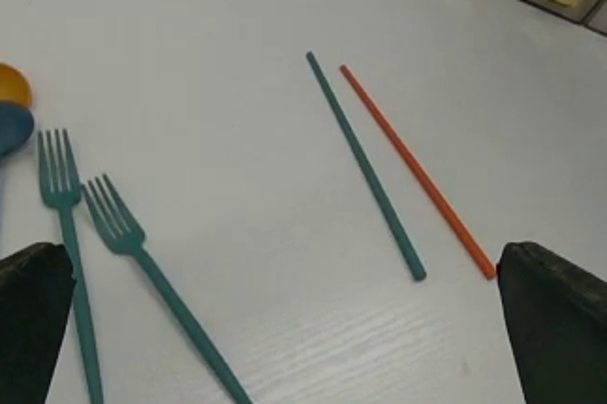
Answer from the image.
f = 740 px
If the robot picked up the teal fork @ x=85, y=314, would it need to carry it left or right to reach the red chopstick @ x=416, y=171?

right

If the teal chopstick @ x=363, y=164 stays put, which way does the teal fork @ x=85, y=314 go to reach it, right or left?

right

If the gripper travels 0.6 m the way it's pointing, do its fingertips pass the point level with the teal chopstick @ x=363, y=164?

yes

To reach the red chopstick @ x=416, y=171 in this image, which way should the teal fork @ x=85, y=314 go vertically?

up

